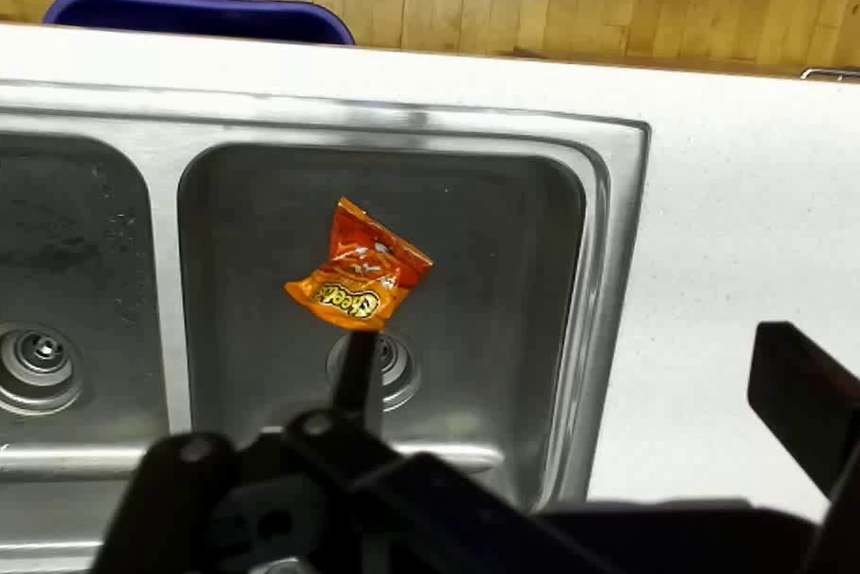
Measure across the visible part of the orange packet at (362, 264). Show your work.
True size ≈ 12.2 cm
Edge pixels: (324, 320), (387, 229)
Size in the image = sqrt((387 - 324)^2 + (320 - 229)^2) = 111 px
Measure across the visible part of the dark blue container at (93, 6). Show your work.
True size ≈ 34.2 cm
Edge pixels: (53, 4), (345, 24)
Size in the image = sqrt((345 - 53)^2 + (24 - 4)^2) = 293 px
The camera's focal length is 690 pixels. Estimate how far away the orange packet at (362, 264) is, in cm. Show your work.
Depth = focal length * true size / size in the image = 690 * 12.2 / 111 = 75.8 cm
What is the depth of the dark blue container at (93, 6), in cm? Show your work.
Depth = focal length * true size / size in the image = 690 * 34.2 / 293 = 80.5 cm
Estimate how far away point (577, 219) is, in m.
0.636
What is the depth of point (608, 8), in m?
1.413
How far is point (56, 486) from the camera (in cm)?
76.4
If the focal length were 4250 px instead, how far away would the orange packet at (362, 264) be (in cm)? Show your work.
Depth = focal length * true size / size in the image = 4250 * 12.2 / 111 = 467.1 cm
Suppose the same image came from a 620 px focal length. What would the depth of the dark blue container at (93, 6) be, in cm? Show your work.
Depth = focal length * true size / size in the image = 620 * 34.2 / 293 = 72.4 cm
